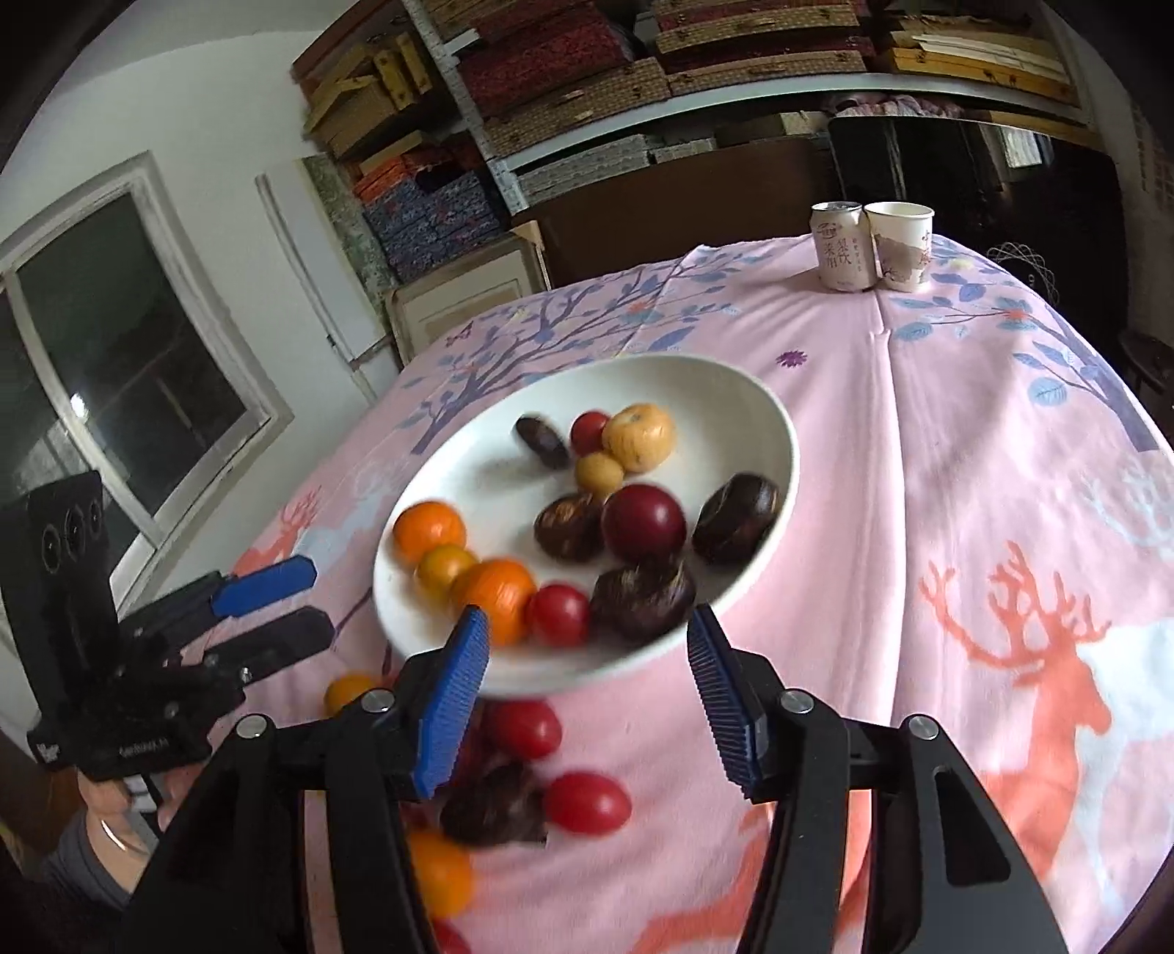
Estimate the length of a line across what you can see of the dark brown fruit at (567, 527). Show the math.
True span ~ 3.6 cm
Endpoints: (567, 494), (569, 561)
Span in pixels = sqrt((569 - 567)**2 + (561 - 494)**2) = 67 px
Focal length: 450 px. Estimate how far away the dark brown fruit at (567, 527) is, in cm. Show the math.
Depth = focal length * true span / span in pixels = 450 * 3.6 / 67 = 24.2 cm
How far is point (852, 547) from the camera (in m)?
0.18
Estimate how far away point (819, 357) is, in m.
0.31
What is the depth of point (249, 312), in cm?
103.1
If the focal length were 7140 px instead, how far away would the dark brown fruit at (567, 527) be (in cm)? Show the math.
Depth = focal length * true span / span in pixels = 7140 * 3.6 / 67 = 383.6 cm
